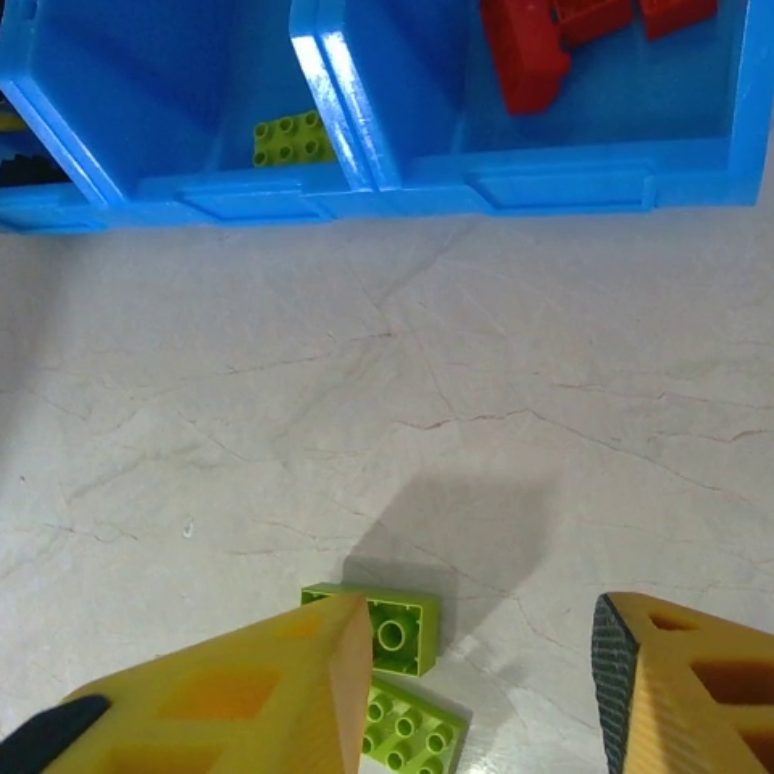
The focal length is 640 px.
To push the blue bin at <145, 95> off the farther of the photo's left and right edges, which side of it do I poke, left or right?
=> left
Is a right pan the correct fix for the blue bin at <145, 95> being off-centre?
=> no
